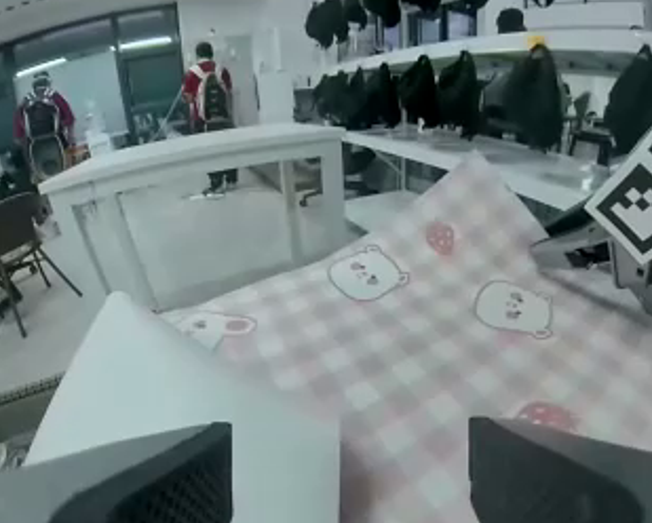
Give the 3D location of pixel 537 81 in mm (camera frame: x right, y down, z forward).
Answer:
(501, -443, 619)

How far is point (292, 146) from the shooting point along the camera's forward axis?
0.84 meters

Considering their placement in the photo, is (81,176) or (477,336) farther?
(81,176)

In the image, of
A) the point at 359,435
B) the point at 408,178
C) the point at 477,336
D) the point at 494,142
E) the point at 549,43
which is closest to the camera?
the point at 359,435

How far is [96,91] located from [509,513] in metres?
5.42

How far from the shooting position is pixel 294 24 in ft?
13.26

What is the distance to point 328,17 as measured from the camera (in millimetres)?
1404

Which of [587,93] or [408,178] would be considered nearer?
[408,178]

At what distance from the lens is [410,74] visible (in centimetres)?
101.2

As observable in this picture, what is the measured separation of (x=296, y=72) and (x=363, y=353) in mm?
4999

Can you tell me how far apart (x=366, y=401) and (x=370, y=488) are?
2.41 inches

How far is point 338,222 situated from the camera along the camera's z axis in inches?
40.25

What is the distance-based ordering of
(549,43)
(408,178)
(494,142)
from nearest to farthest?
1. (549,43)
2. (494,142)
3. (408,178)

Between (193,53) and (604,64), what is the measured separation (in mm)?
4777

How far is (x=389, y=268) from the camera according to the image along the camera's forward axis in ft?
1.16

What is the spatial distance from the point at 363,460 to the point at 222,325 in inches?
6.95

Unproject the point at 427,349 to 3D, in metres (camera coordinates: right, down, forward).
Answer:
(0.082, 0.071, 0.244)

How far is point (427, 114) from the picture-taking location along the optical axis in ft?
3.47

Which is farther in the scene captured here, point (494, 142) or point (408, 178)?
point (408, 178)

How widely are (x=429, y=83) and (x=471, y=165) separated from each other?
81.5 cm

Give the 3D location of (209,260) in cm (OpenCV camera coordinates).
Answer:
(-72.5, -0.9, 194.2)

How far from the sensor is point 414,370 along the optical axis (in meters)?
0.23

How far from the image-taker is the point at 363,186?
2.88 m
